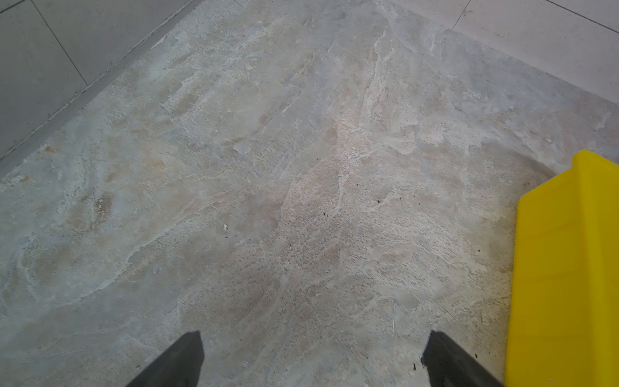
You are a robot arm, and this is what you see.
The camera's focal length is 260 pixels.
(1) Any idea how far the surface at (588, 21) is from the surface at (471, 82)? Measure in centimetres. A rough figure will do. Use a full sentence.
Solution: As the crow flies, the surface at (588, 21) to the surface at (471, 82) is 20 cm.
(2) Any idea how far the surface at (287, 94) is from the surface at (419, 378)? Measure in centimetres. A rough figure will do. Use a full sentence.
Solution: As the crow flies, the surface at (287, 94) to the surface at (419, 378) is 27 cm.
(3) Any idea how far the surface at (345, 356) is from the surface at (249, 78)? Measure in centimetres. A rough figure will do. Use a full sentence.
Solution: As the crow flies, the surface at (345, 356) to the surface at (249, 78) is 26 cm.
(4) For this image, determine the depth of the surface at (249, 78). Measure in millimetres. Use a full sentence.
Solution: Measured from the camera, the surface at (249, 78) is 287 mm away.
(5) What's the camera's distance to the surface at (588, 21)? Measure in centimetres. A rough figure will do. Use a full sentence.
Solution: The z-distance from the camera to the surface at (588, 21) is 36 cm.
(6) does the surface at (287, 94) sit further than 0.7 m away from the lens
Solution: no
